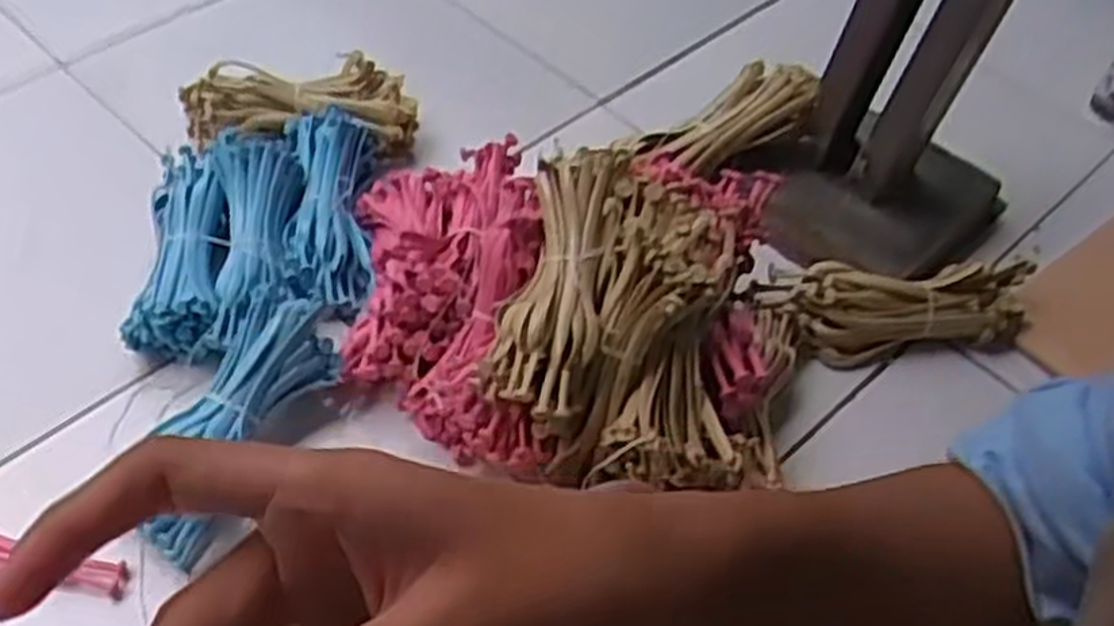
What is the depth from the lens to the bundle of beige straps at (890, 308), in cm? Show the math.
Edge pixels: (746, 294), (1021, 292)
Physical span across the view ≈ 24.1 cm
Span in pixels = √((1021 - 746)² + (294 - 292)²) = 275 px
Focal length ≈ 1040 px
Depth = focal length × physical span / span in pixels = 1040 × 24.1 / 275 = 91.1 cm
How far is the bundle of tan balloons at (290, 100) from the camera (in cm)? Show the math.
Edge pixels: (178, 91), (418, 109)
Physical span across the view ≈ 23.1 cm
Span in pixels = √((418 - 178)² + (109 - 91)²) = 241 px
Depth = focal length × physical span / span in pixels = 1040 × 23.1 / 241 = 99.7 cm
